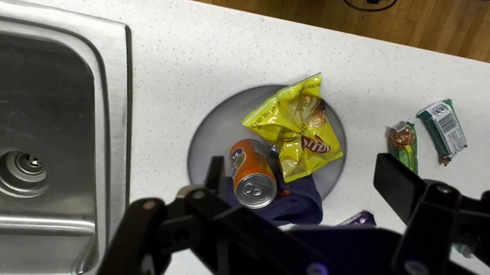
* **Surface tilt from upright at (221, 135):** 87 degrees
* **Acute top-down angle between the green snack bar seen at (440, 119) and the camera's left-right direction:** 53 degrees
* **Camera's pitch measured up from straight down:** 26 degrees
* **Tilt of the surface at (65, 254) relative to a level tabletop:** 82 degrees
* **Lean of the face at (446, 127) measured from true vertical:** 88 degrees
